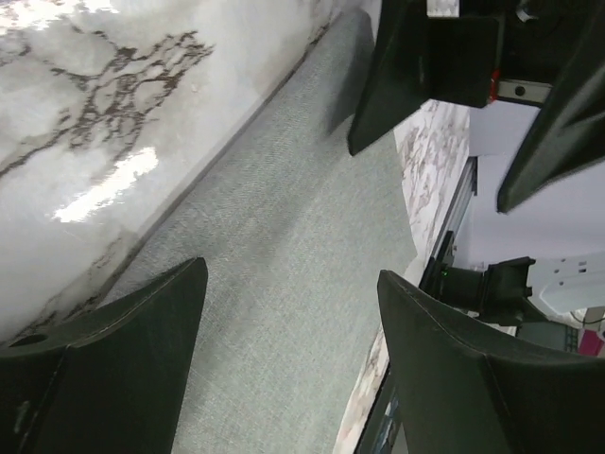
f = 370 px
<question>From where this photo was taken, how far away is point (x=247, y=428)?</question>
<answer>0.200 meters</answer>
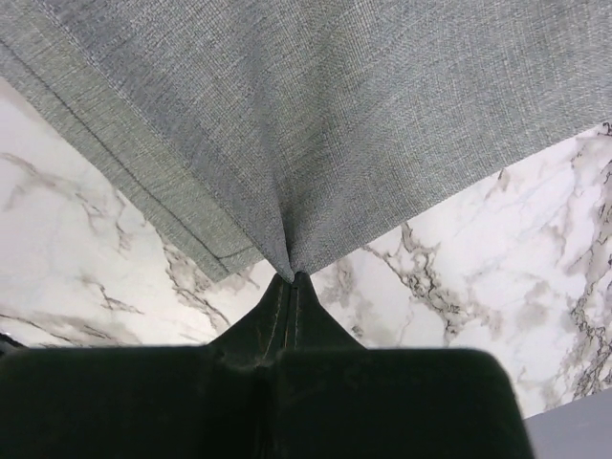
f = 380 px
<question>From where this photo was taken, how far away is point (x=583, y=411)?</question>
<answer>0.316 meters</answer>
